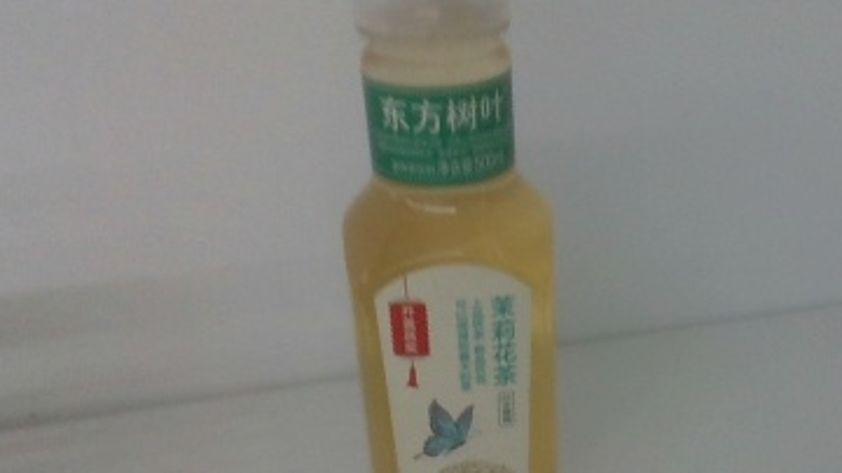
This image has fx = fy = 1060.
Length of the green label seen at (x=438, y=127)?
3.8 centimetres
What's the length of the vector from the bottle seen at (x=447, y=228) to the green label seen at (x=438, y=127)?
2.7 centimetres
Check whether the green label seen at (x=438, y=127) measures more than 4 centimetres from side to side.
no
